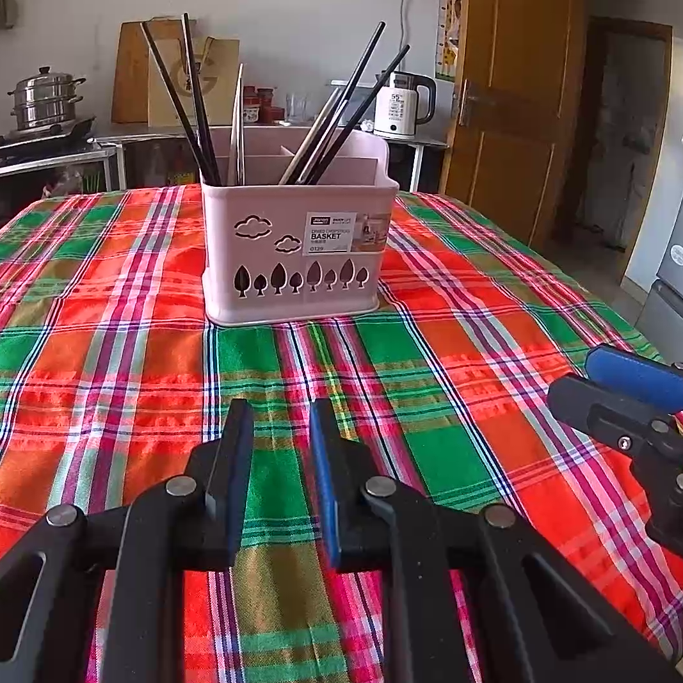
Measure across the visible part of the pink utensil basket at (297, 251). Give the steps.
Real span ~ 14.0 cm
Opposite edges: (205, 227), (389, 224)
Span in the image = sqrt((389 - 205)**2 + (227 - 224)**2) = 184 px
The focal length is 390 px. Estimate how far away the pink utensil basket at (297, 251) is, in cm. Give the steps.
Depth = focal length * real span / span in the image = 390 * 14.0 / 184 = 29.7 cm
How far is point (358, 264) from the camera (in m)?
0.31
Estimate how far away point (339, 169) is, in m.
0.31
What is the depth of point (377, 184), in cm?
31.5
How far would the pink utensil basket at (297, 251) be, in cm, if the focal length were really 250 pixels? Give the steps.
Depth = focal length * real span / span in the image = 250 * 14.0 / 184 = 19.0 cm
